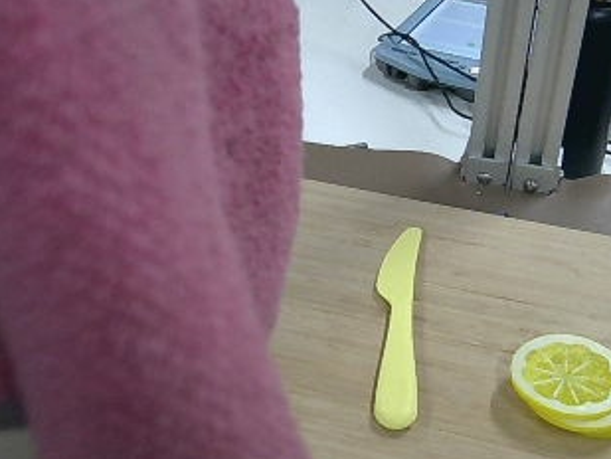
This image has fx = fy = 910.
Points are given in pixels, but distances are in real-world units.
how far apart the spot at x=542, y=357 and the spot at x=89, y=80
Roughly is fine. 41 cm
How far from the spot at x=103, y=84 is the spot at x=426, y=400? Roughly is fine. 39 cm
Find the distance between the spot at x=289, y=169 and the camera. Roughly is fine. 15 cm
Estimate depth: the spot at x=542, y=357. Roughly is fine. 48 cm
